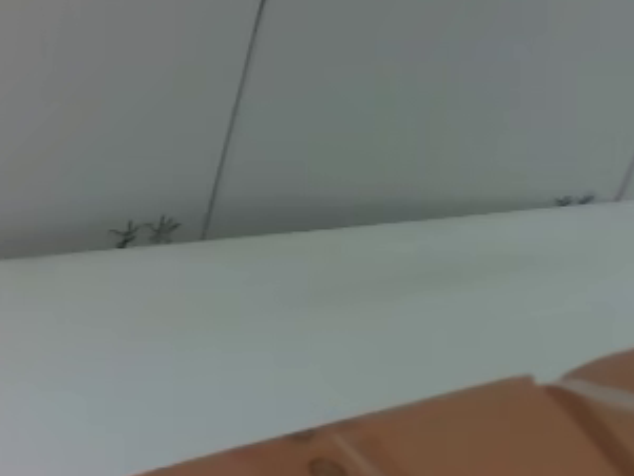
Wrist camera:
- Is the spot at (188, 243) nearer than 100 centimetres to the camera or not? Yes or no?
- yes
- Now determine: the spot at (342, 466) or the spot at (308, 300), which is farther from the camera?
- the spot at (308, 300)
- How do the spot at (622, 165) and the spot at (72, 213) compare, which is closer to the camera?
- the spot at (72, 213)
- Depth estimate for the spot at (592, 474), please.
- 61.7 centimetres
- Give me the depth of the spot at (270, 293).
- 75.6 centimetres
- How far is the spot at (342, 466) away from the spot at (72, 213)?
- 25.6 centimetres
